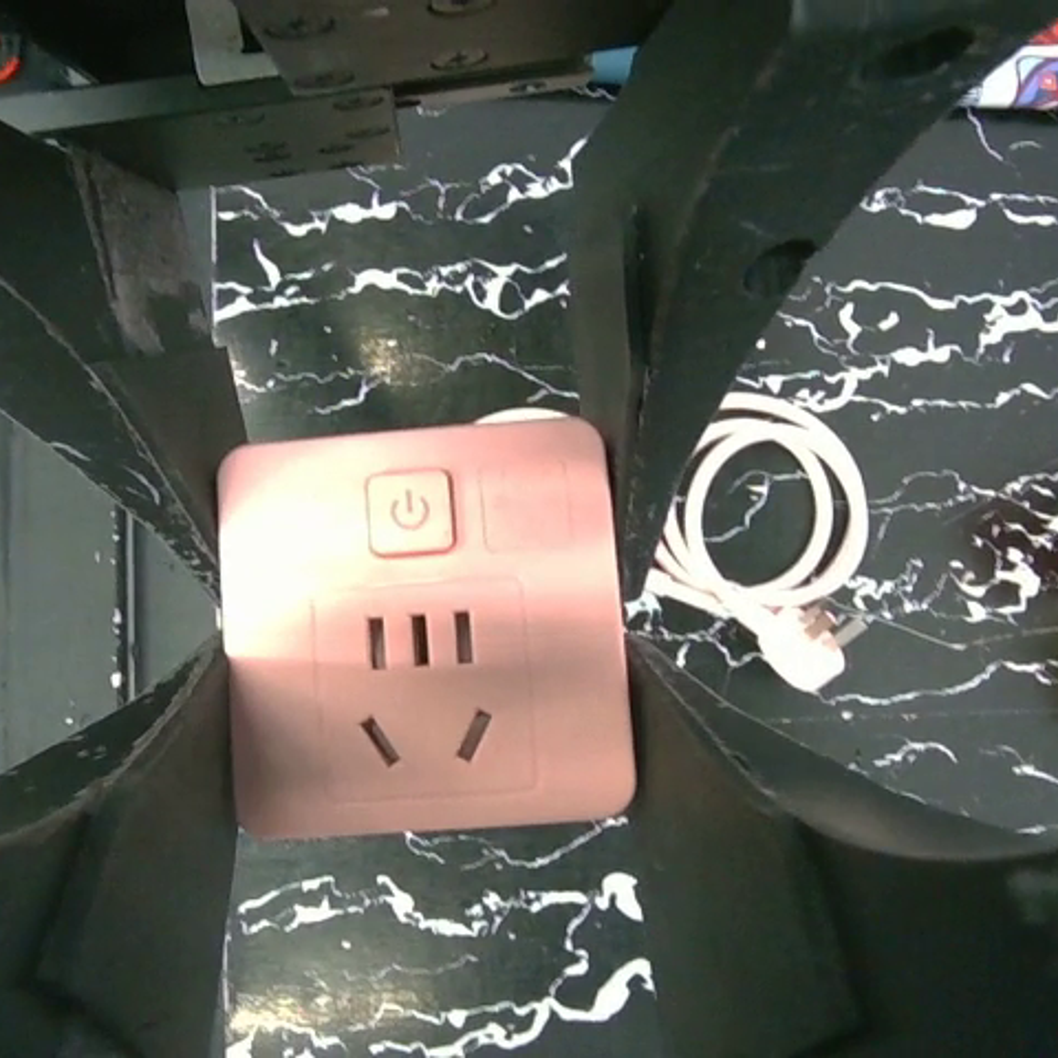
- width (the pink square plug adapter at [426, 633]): 5.8 centimeters.
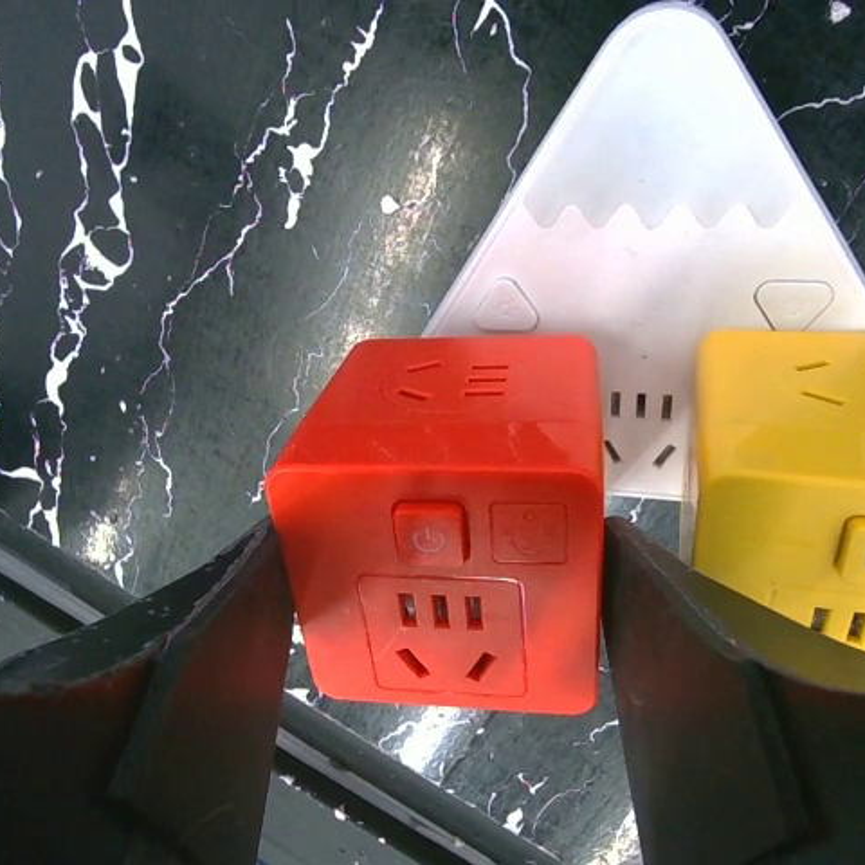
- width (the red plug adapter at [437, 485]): 5.8 centimeters.
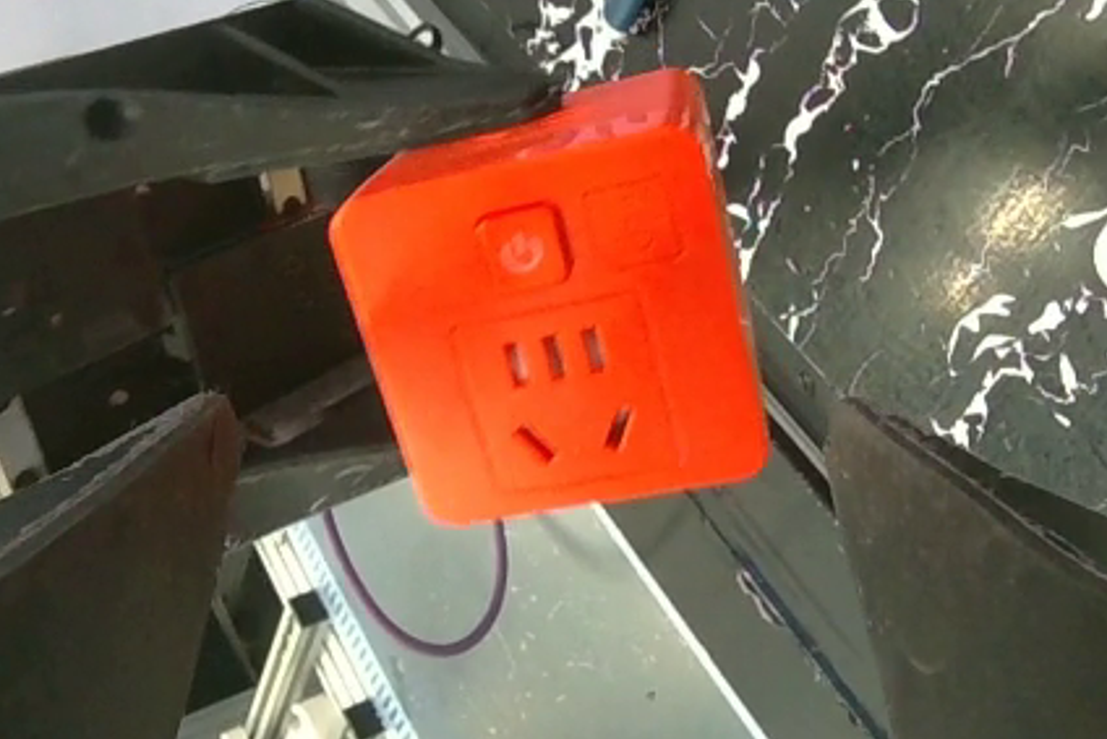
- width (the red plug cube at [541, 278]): 6.0 centimeters.
